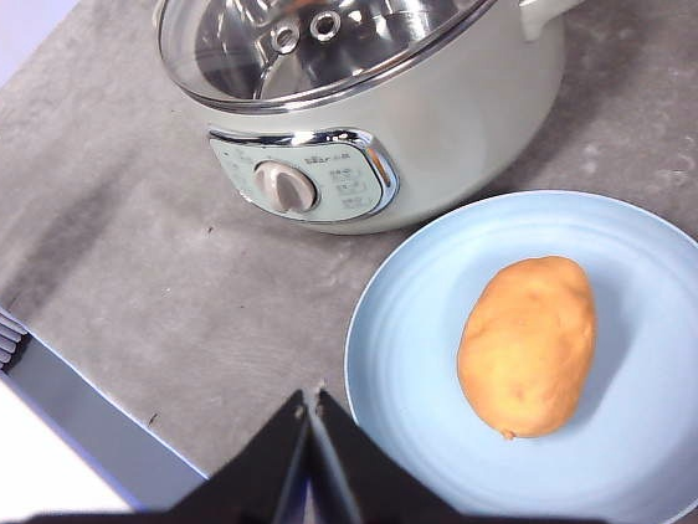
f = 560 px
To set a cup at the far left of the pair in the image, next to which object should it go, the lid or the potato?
the lid
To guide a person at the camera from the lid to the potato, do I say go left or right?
right
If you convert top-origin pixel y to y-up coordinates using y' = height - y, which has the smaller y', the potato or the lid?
the potato
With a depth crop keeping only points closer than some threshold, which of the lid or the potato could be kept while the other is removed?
the potato
